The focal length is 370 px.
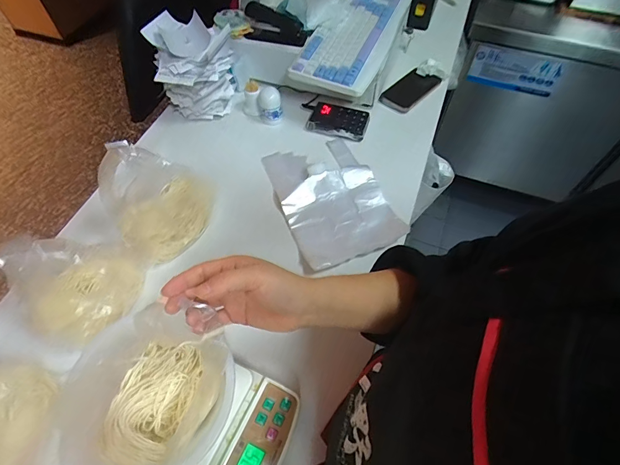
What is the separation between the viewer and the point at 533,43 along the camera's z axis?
99.8 centimetres

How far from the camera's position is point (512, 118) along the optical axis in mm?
1233

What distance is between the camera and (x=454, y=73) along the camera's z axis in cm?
116.1

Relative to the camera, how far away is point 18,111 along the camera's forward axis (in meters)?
2.025

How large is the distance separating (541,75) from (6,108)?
2.546 meters

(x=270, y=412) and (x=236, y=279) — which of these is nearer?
(x=236, y=279)

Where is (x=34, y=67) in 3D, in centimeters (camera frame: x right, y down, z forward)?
(-163.0, -97.6, 216.9)

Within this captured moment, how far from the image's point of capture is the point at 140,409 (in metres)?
0.416

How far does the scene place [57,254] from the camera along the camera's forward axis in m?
0.454

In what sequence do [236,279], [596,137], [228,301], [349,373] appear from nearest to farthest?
1. [236,279]
2. [228,301]
3. [349,373]
4. [596,137]

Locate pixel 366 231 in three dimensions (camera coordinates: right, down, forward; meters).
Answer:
(0.096, -0.002, 0.628)

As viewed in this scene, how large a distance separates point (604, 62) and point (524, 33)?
0.703 ft

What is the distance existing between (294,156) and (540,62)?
0.823m

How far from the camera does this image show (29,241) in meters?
0.438

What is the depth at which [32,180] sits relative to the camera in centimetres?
180.7

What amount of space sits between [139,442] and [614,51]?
4.245 ft

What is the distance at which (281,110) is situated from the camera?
739 mm

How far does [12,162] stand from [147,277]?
1.843 meters

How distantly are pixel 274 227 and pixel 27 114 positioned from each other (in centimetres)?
211.2

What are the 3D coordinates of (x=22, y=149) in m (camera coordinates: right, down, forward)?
(-1.490, -0.429, 1.903)

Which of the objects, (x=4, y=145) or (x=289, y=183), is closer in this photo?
(x=289, y=183)

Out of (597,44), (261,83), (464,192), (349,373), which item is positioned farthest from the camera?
(464,192)

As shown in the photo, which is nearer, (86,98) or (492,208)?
(492,208)
